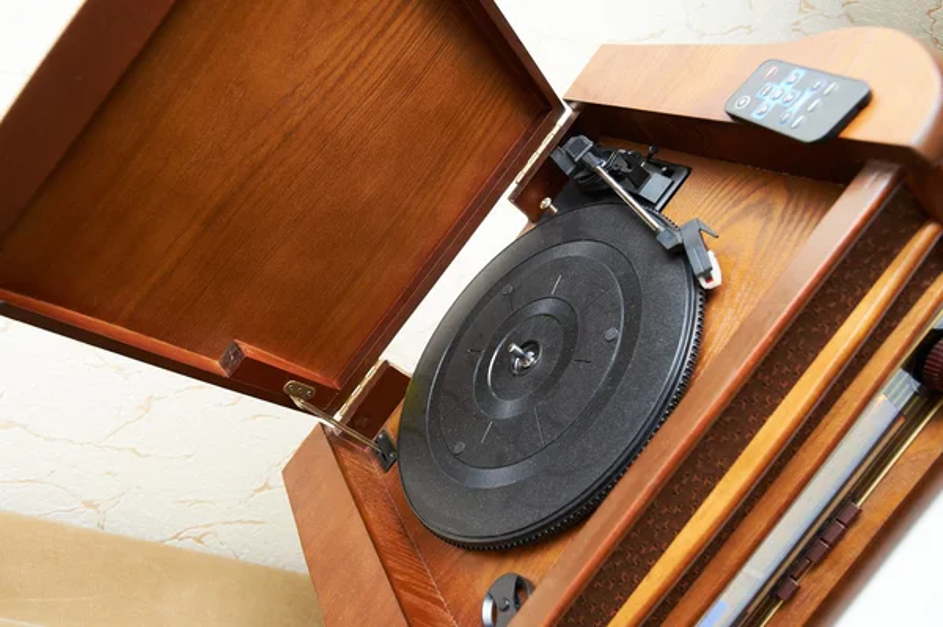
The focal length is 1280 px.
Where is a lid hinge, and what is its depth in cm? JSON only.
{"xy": [332, 421], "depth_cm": 73.9}
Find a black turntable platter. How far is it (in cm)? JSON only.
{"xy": [547, 377], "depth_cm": 64.9}
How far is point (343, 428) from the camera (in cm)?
74.4
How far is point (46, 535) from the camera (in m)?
0.841
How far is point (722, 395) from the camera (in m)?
0.547
